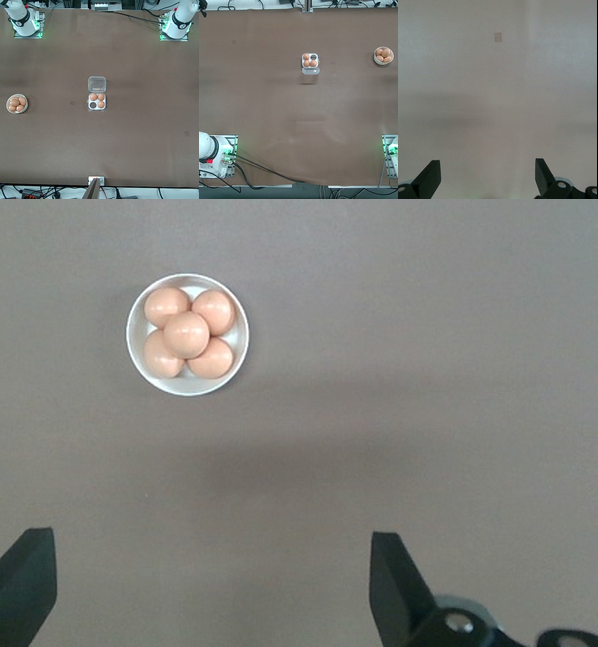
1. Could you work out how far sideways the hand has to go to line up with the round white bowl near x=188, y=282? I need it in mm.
left 53
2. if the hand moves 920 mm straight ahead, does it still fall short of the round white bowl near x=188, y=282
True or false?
false
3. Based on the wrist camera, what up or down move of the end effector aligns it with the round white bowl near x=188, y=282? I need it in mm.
up 82
